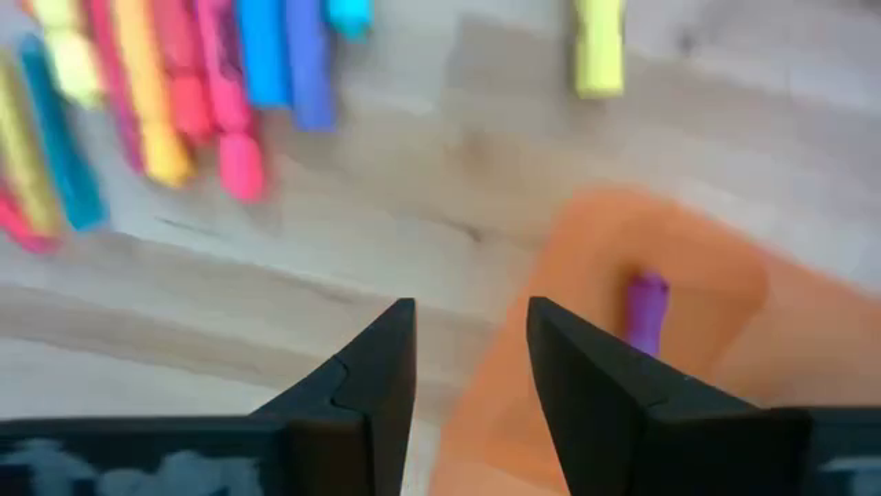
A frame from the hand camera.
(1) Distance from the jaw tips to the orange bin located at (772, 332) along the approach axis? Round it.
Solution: About 0.09 m.
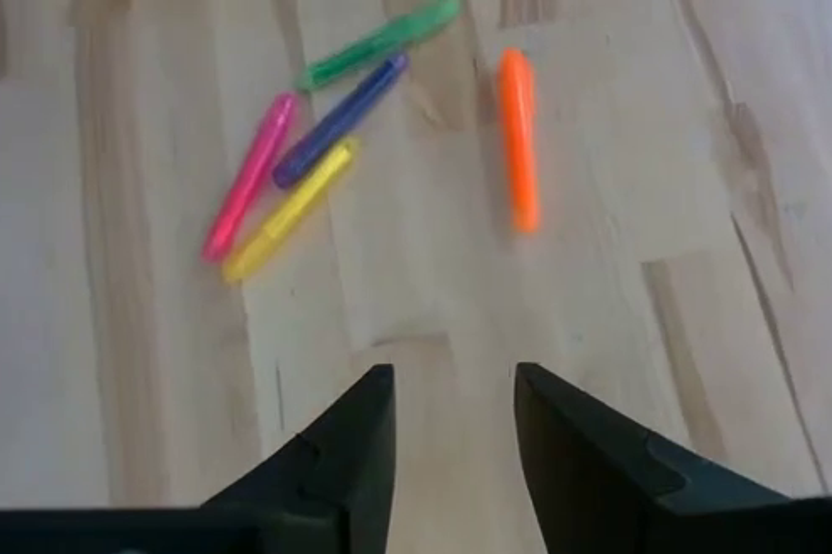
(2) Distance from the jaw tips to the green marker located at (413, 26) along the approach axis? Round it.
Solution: About 0.21 m.
